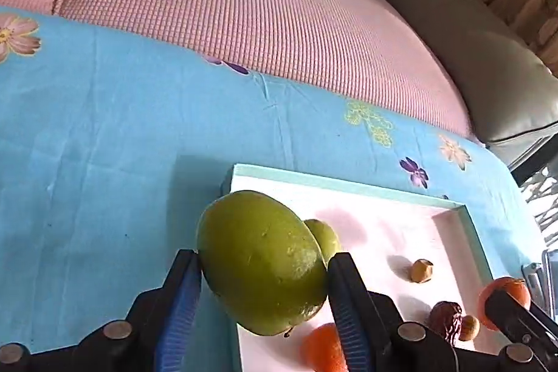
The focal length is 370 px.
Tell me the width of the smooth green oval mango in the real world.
I'd estimate 48 millimeters.
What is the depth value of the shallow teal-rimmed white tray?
The depth is 388 millimeters.
